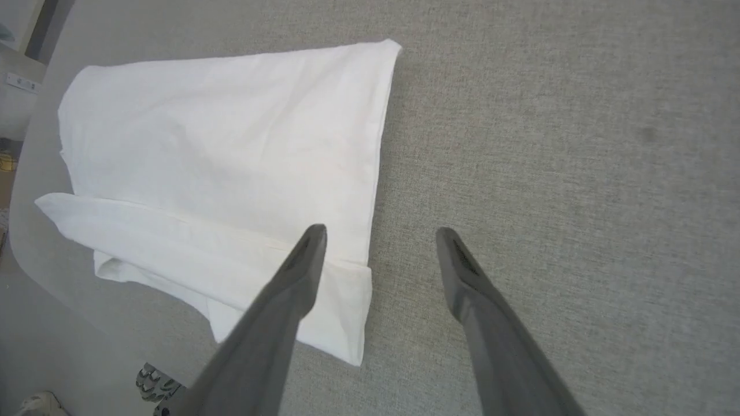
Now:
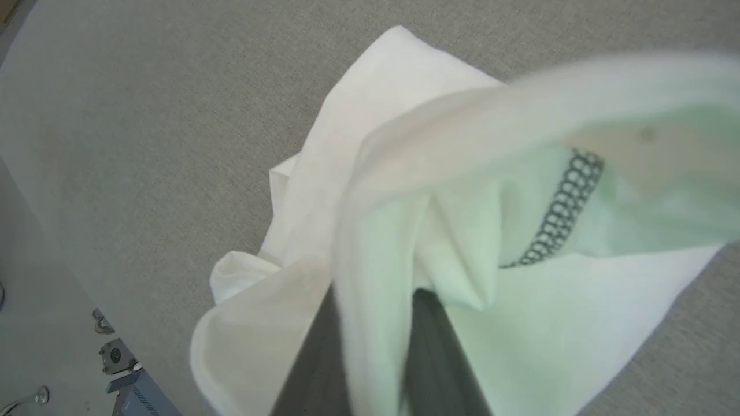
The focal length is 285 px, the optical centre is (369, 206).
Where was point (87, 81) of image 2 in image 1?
[63, 176]
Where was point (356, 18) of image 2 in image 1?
[198, 53]
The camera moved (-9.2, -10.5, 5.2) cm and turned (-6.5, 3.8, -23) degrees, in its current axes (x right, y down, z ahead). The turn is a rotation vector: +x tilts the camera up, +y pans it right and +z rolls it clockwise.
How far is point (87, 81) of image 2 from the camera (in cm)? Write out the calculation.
In image 1: (63, 176)
Lens distortion: too large to triangulate
Depth by eye ~ 22.9 cm
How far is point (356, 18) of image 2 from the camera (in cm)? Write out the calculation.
In image 1: (198, 53)
Lens distortion: small
Corrected for the turn = (198, 53) rotated by (6.5, -3.8, 23) degrees = (246, -66)
Parallax in x = 246 - 356 = -110 px
Pixels from centre = 246 - 369 = -123 px
Depth = (focal length * move right - pixels from centre * move ahead) / parallax = (285 * (-9.2) - (-123) * 5.2) / (-110) = (-2622 - (-639.6)) / (-110) = -1982.4 / (-110) = 18.0 cm
